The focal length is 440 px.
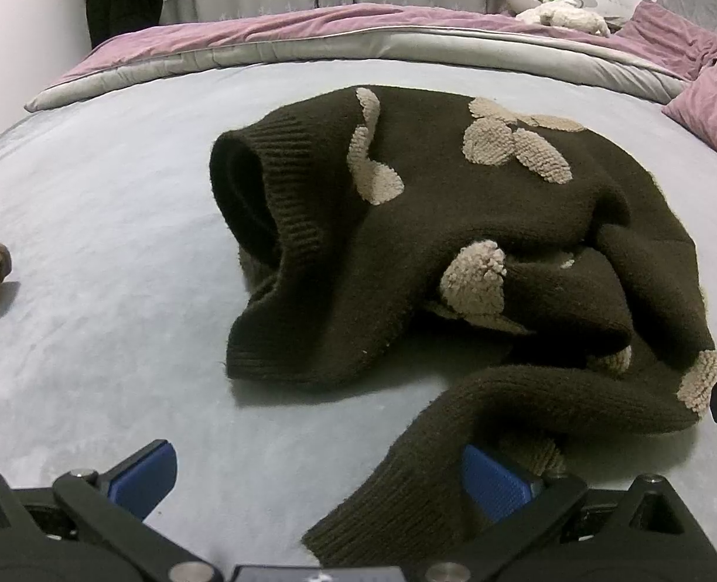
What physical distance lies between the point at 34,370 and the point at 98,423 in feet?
0.302

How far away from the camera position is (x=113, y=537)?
6.0cm

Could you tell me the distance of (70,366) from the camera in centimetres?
26.5

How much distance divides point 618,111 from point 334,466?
2.917ft

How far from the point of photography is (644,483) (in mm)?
81

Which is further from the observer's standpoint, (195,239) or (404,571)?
(195,239)

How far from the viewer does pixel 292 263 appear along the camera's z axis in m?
0.222

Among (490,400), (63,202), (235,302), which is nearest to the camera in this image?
(490,400)

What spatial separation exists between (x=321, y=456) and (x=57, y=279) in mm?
315

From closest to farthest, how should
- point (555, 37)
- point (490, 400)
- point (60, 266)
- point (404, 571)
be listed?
1. point (404, 571)
2. point (490, 400)
3. point (60, 266)
4. point (555, 37)

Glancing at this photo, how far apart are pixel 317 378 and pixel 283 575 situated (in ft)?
0.615

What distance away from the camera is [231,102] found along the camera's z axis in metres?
0.714

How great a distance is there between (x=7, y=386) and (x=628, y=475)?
1.395 ft

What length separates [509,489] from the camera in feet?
0.325

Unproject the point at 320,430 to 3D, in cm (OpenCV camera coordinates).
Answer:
(-2.0, 7.7, 23.0)

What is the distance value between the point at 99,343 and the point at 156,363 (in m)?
0.060

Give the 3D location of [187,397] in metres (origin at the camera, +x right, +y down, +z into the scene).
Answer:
(-0.105, 0.064, 0.247)

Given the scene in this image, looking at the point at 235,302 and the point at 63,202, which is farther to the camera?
the point at 63,202

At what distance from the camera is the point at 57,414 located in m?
0.233

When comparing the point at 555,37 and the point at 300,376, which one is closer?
the point at 300,376

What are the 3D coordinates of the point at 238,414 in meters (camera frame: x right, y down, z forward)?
(-0.069, 0.071, 0.239)

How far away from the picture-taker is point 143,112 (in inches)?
29.38

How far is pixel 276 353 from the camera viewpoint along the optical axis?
240 millimetres
